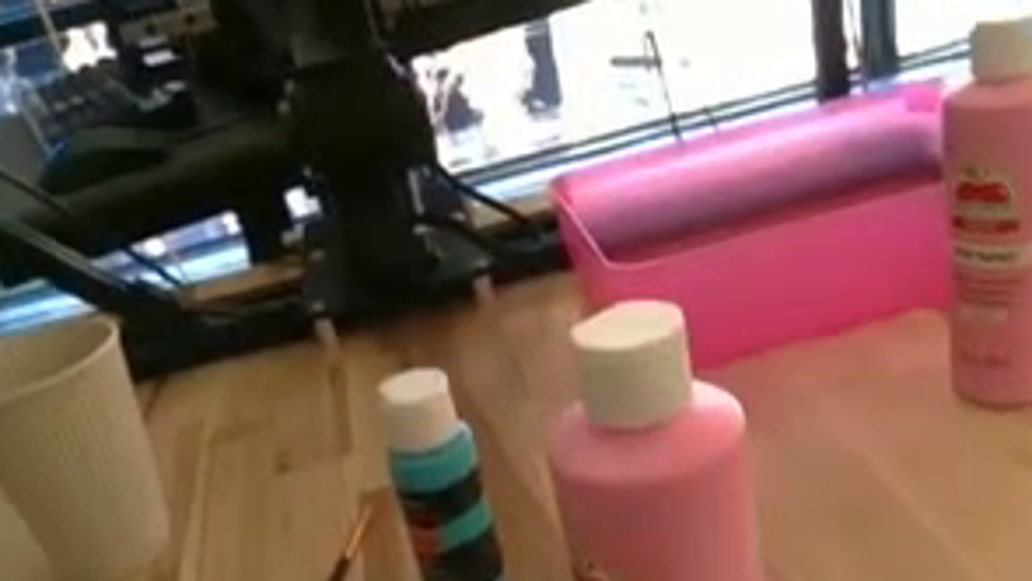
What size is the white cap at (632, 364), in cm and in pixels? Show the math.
Actual size ≈ 3.1 cm
Opposite edges: (623, 302), (642, 423)
Size in the image = sqrt((642 - 623)^2 + (423 - 302)^2) = 122 px
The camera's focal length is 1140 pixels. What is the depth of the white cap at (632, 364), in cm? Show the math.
Depth = focal length * actual size / size in the image = 1140 * 3.1 / 122 = 29.0 cm
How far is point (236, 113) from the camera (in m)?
1.05
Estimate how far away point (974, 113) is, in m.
0.44
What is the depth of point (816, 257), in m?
0.56
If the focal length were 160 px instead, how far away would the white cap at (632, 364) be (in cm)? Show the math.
Depth = focal length * actual size / size in the image = 160 * 3.1 / 122 = 4.1 cm
